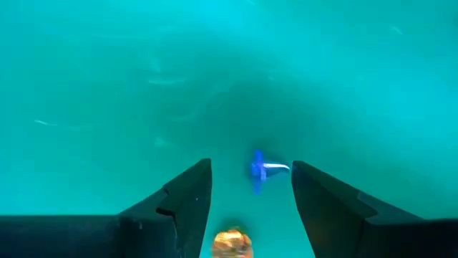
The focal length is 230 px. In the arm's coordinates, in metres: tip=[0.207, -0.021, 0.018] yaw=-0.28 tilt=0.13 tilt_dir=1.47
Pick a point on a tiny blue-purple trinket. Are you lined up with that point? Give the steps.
Tiny blue-purple trinket: pixel (258, 170)
Spot straight below the gripper: (251, 156)
Error right in the picture ~ 0.004 m
Error up in the picture ~ -0.008 m
Picture right, in the arm's axes = (cos(yaw), sin(yaw)) = (cos(-0.28), sin(-0.28)) = (0.961, -0.276)
Picture up, in the arm's axes = (-sin(yaw), cos(yaw)) = (0.276, 0.961)
Move = error right * picture right + error up * picture up = 0.004 * (0.961, -0.276) + (-0.008) * (0.276, 0.961) = (0.002, -0.009) m
Goal = tip + move = (0.207, -0.021) + (0.002, -0.009) = (0.209, -0.030) m
Length of the move = sqrt(0.002**2 + (-0.009)**2) = 0.009 m
Lined up (within 0.02 m)? 0.009 < 0.02, so yes
